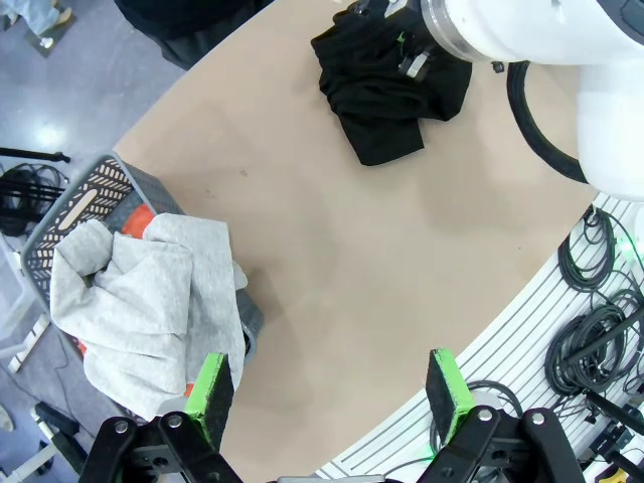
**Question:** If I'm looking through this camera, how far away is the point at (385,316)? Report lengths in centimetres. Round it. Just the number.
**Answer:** 50

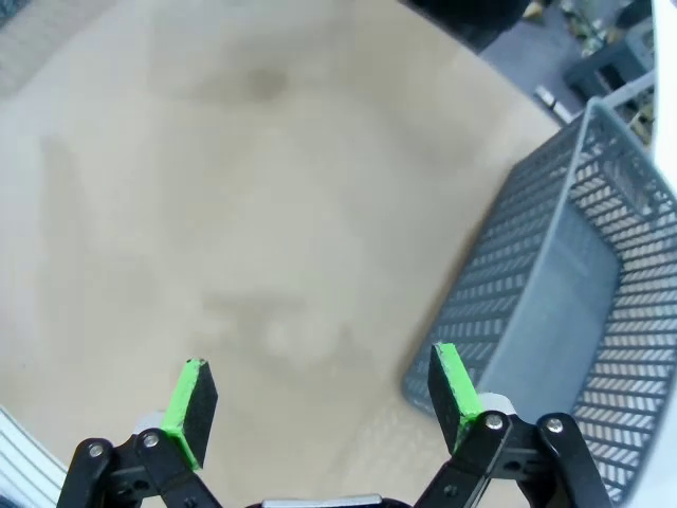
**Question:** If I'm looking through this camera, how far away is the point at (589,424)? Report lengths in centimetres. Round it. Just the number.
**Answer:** 31

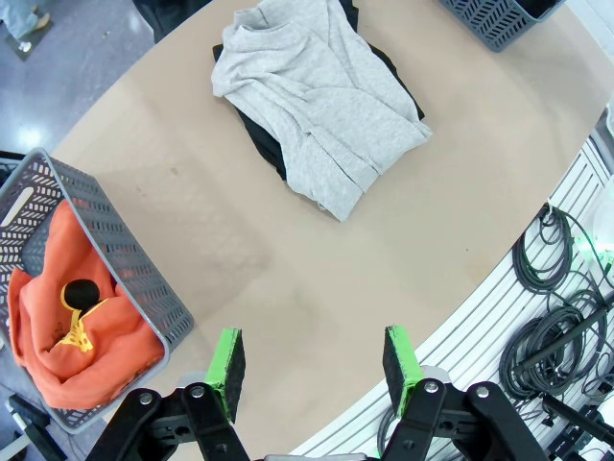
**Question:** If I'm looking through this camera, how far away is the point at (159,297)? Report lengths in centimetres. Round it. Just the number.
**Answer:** 40

